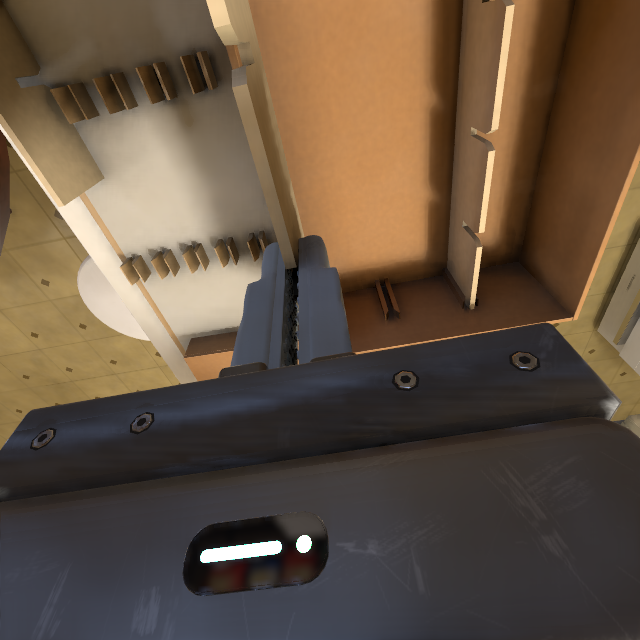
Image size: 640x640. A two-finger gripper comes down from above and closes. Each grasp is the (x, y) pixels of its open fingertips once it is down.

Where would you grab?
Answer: [[149, 34], [185, 120]]

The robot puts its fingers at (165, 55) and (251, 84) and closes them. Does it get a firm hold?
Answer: No

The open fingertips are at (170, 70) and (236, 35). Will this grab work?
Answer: No

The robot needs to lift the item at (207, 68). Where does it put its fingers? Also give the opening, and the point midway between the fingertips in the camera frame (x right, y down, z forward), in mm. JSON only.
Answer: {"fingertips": [[193, 10], [223, 120]], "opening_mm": 60, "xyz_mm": [-74, -168, 226]}

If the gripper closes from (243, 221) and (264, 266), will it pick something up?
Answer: Yes

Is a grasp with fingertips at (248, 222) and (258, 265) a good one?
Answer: Yes

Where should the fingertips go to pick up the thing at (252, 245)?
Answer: [[248, 221], [260, 266]]

